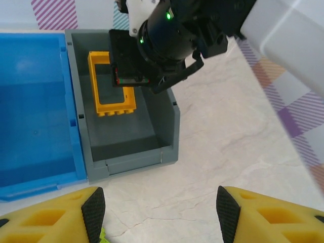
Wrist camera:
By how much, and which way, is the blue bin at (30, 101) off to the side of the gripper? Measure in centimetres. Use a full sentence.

The lateral offset of the blue bin at (30, 101) from the gripper fingertips is 24.6 cm left.

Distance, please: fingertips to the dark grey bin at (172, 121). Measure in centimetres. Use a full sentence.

The gap from the gripper tips to the dark grey bin at (172, 121) is around 23.8 cm.

